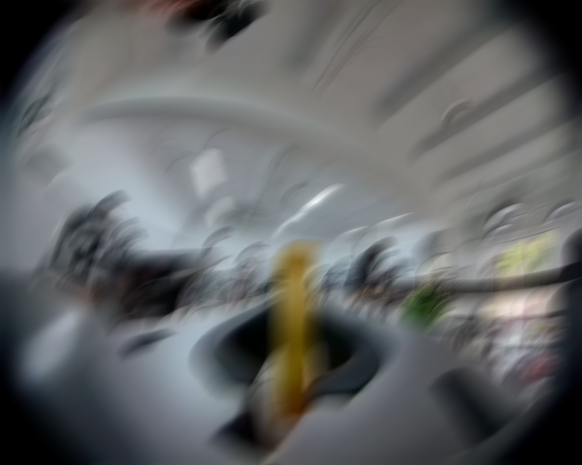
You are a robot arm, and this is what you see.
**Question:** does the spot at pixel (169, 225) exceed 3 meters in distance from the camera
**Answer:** Yes

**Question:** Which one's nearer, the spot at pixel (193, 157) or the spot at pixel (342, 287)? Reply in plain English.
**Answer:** The spot at pixel (193, 157) is closer.

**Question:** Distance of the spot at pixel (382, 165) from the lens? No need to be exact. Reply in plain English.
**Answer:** 1.4 meters, roughly.

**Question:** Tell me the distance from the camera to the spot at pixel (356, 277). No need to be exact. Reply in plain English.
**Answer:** Its depth is about 2.4 meters.

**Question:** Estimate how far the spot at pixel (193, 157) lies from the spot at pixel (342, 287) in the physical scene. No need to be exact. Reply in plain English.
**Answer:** Approximately 7.9 meters.

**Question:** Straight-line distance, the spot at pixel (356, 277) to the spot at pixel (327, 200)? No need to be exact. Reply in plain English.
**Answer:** approx 3.3 meters

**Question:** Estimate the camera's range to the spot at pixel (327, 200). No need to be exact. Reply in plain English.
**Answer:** It's roughly 5.1 meters from the lens.

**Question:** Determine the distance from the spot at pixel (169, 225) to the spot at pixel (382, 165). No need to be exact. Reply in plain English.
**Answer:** 5.9 meters or so.

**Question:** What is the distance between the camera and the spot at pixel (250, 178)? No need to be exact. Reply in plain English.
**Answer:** That's 3.8 meters.

